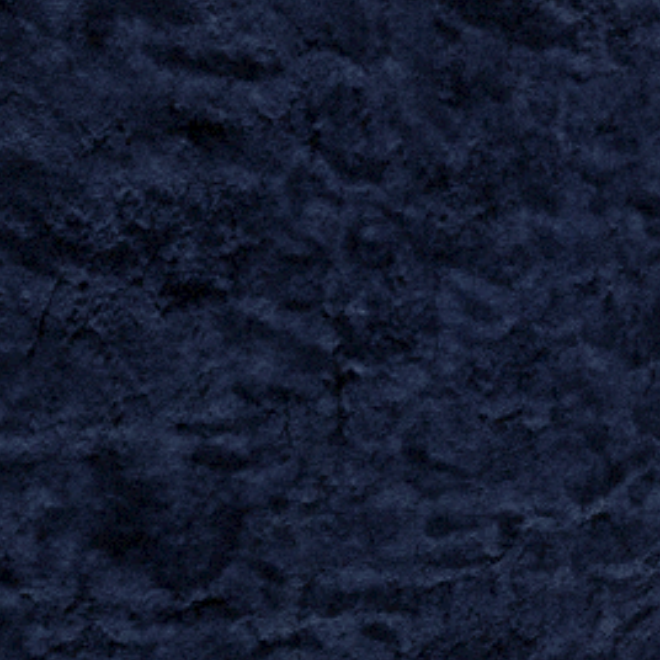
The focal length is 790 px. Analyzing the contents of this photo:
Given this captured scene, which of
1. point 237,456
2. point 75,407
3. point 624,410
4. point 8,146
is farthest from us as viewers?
point 624,410

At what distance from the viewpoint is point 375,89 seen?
2020mm

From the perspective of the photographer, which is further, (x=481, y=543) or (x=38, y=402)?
(x=481, y=543)

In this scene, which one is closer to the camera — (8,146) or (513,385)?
(8,146)

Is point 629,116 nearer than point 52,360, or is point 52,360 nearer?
point 52,360

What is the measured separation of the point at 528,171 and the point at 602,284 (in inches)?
17.8

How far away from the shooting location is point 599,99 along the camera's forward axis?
92.2 inches

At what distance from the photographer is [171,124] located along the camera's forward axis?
5.94 ft

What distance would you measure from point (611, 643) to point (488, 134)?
1.76 m

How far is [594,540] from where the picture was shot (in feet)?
8.30

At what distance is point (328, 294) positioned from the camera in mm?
2022

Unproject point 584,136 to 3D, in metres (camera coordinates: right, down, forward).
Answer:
(0.76, -0.57, 2.33)

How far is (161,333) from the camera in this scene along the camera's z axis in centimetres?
185

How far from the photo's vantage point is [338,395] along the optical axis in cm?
206

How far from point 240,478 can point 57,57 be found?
1.04m

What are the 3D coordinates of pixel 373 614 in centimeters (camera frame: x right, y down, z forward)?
(13, 81, 219)

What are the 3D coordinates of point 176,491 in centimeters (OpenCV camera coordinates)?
(-37, 39, 190)

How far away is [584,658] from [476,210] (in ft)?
5.12

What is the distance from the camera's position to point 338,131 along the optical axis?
1.99m

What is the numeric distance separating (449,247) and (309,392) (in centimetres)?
56

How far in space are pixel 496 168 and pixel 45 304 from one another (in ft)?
4.08

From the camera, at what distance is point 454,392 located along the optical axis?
2.22 m

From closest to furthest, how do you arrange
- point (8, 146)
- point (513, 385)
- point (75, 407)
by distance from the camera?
point (8, 146) < point (75, 407) < point (513, 385)
